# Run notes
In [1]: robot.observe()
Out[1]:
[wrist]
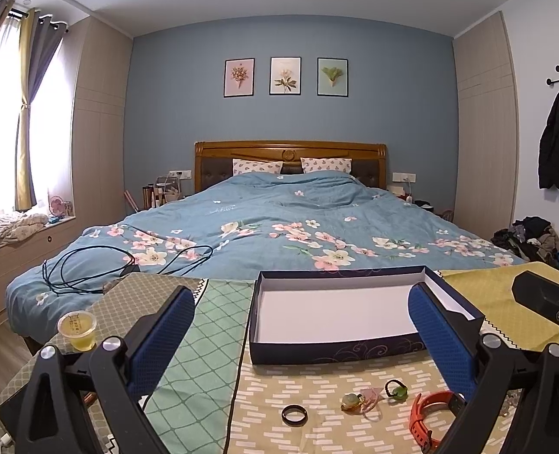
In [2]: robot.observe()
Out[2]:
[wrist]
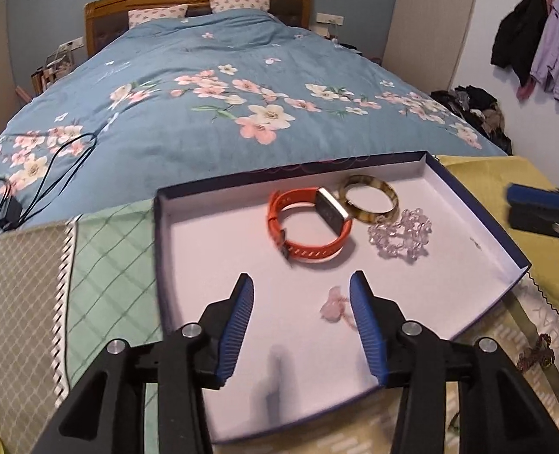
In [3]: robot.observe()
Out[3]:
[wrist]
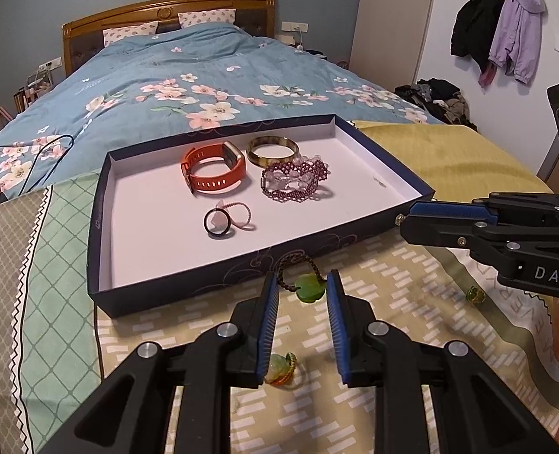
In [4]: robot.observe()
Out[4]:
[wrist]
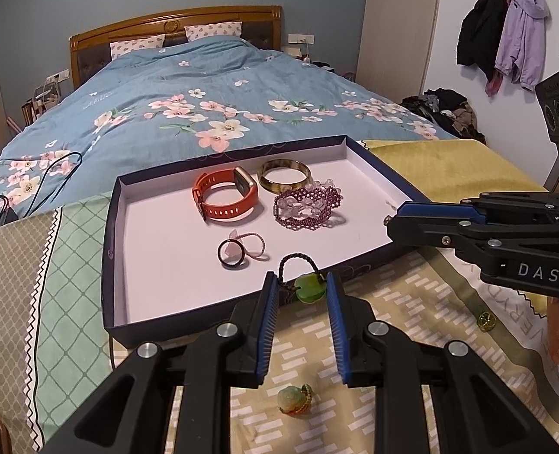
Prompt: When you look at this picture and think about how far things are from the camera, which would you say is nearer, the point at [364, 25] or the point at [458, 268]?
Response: point at [458, 268]

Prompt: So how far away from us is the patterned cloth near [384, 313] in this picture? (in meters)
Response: 0.2

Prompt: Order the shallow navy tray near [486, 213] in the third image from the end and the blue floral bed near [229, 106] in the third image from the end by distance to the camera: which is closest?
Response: shallow navy tray

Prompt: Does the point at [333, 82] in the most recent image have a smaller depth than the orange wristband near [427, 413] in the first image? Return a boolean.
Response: false

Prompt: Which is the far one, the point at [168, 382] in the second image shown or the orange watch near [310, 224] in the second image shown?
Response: orange watch near [310, 224] in the second image shown

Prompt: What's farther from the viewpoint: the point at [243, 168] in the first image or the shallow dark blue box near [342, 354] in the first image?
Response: point at [243, 168] in the first image

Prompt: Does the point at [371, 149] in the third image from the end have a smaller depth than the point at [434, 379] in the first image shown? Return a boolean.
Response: false

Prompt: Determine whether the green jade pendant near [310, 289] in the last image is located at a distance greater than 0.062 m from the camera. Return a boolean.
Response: true

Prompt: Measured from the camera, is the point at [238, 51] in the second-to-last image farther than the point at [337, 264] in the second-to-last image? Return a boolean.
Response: true

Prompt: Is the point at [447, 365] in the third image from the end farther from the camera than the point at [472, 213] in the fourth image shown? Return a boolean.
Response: false

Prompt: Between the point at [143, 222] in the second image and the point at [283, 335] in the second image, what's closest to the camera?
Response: point at [283, 335] in the second image

